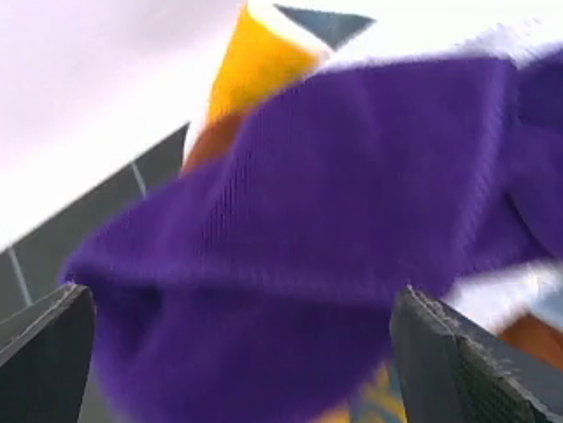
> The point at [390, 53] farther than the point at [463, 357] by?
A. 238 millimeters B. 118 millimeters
B
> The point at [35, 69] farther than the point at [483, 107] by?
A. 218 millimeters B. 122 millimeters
B
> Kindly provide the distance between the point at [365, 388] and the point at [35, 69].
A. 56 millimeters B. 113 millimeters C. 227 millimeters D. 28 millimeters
C
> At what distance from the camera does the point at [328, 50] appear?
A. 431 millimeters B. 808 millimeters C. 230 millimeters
C
